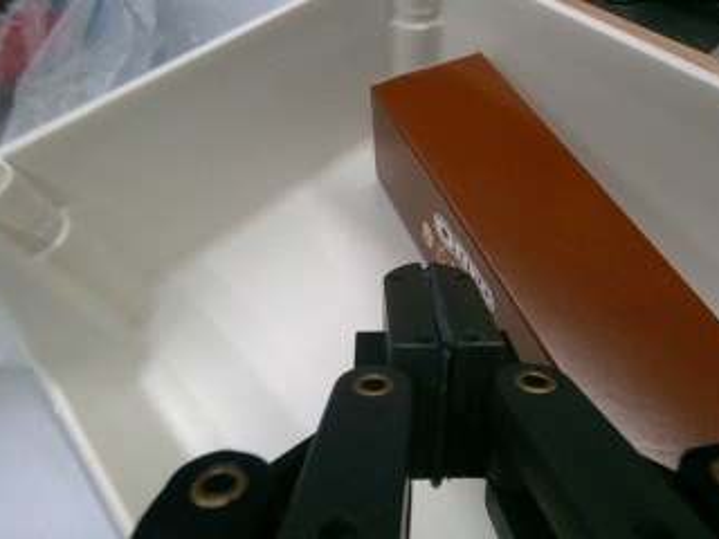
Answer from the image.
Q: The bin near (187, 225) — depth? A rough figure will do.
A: 20 cm
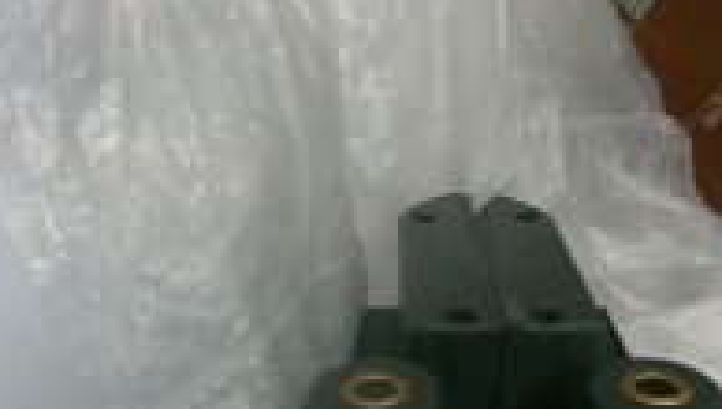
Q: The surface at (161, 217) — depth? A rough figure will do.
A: 11 cm
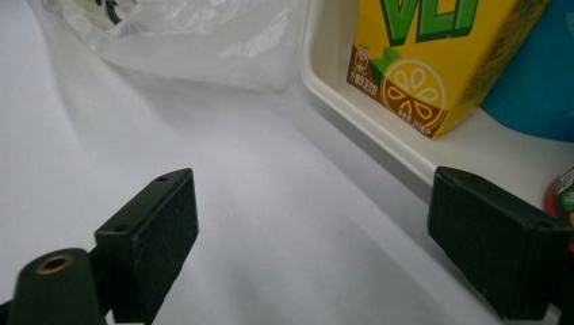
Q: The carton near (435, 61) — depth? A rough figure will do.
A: 13 cm
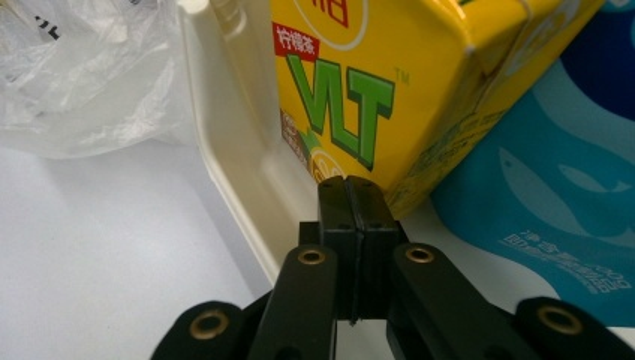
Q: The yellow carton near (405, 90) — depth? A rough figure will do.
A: 7 cm
